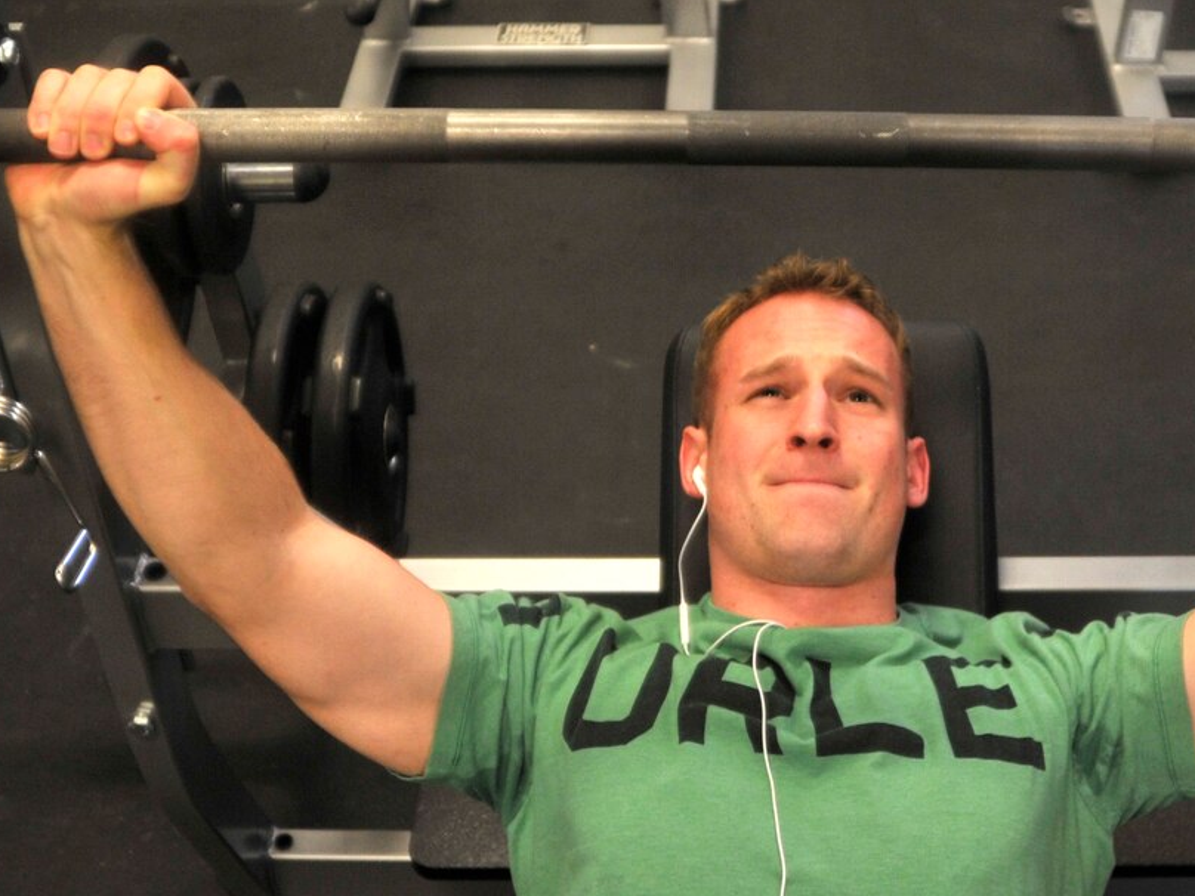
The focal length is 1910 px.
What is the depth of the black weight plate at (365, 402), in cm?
192.2
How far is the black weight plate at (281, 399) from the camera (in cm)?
187.7
